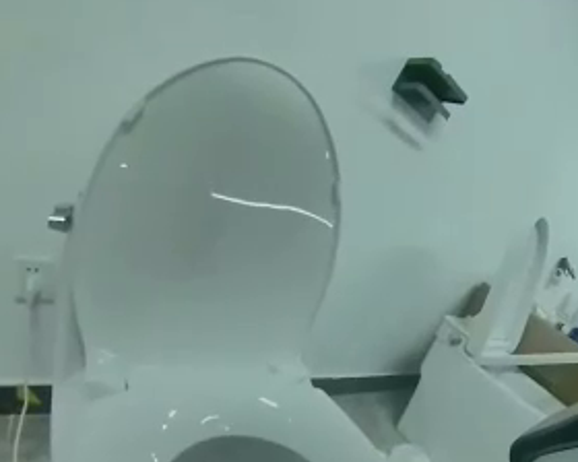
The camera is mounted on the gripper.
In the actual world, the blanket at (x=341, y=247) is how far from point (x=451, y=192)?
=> I don't see any blanket in this image.
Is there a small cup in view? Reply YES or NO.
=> NO.
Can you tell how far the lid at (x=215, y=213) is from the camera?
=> 43.3 centimeters.
